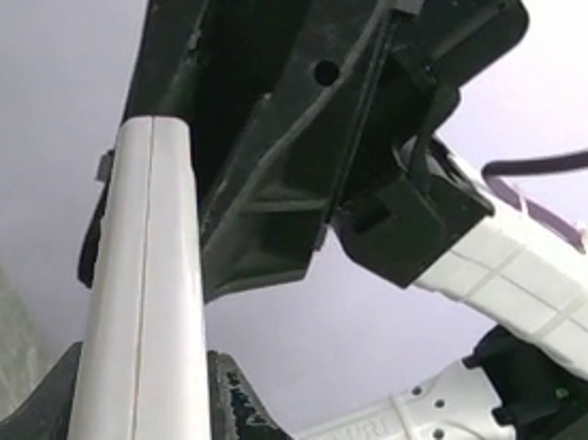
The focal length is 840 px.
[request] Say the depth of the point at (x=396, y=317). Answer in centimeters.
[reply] Roughly 88.2 cm from the viewpoint.
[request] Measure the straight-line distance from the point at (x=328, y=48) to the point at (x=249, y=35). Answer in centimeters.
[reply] Roughly 3.3 cm in a straight line.
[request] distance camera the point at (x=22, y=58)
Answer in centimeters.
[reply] Depth: 79.5 cm.
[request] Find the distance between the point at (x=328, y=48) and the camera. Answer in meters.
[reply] Maybe 0.234 m.
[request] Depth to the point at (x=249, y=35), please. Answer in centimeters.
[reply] It's roughly 25.6 cm from the lens.
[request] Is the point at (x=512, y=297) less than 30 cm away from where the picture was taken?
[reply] No
